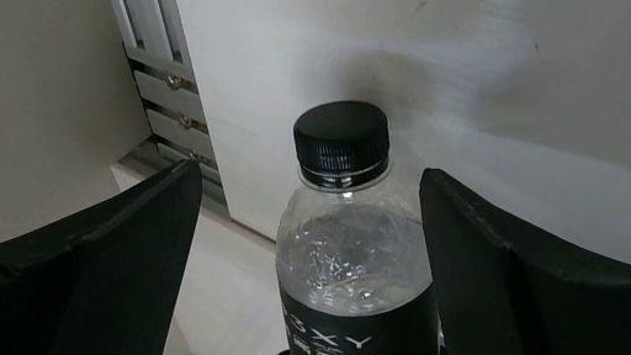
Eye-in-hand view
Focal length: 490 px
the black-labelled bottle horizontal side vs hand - right
